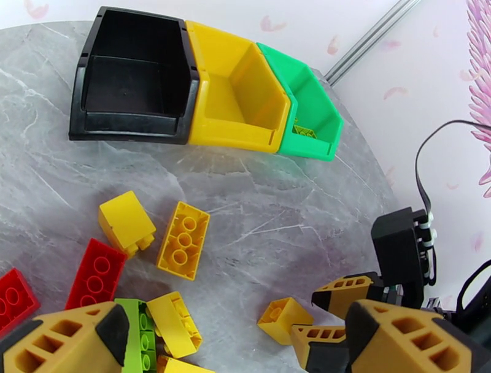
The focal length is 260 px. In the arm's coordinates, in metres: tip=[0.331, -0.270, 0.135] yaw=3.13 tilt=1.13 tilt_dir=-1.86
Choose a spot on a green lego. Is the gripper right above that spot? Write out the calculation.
Green lego: pixel (143, 335)
Spot straight below the gripper: (173, 325)
Offset right in the image ≈ -0.020 m
Offset up in the image ≈ -0.010 m
Image right, in the arm's axes = (cos(yaw), sin(yaw)) = (cos(3.13), sin(3.13)) = (-1.000, 0.012)
Image up, in the arm's axes = (-sin(yaw), cos(yaw)) = (-0.012, -1.000)
Move = offset right × image right + offset up × image up = -0.020 × (-1.000, 0.012) + (-0.010) × (-0.012, -1.000) = (0.020, 0.010) m
Goal = tip + move = (0.331, -0.270) + (0.020, 0.010) = (0.351, -0.260) m
Length of the move = √(0.020² + 0.010²) = 0.022 m
Lined up (within 0.02 m)? 0.022 ≥ 0.02, so no
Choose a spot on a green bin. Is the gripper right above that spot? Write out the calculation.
Green bin: pixel (310, 111)
Spot straight below the gripper: (173, 325)
Offset right in the image ≈ 0.188 m
Offset up in the image ≈ 0.329 m
Image right, in the arm's axes = (cos(yaw), sin(yaw)) = (cos(3.13), sin(3.13)) = (-1.000, 0.012)
Image up, in the arm's axes = (-sin(yaw), cos(yaw)) = (-0.012, -1.000)
Move = offset right × image right + offset up × image up = 0.188 × (-1.000, 0.012) + 0.329 × (-0.012, -1.000) = (-0.192, -0.327) m
Goal = tip + move = (0.331, -0.270) + (-0.192, -0.327) = (0.139, -0.597) m
Length of the move = √((-0.192)² + (-0.327)²) = 0.379 m
Lined up (within 0.02 m)? 0.379 ≥ 0.02, so no
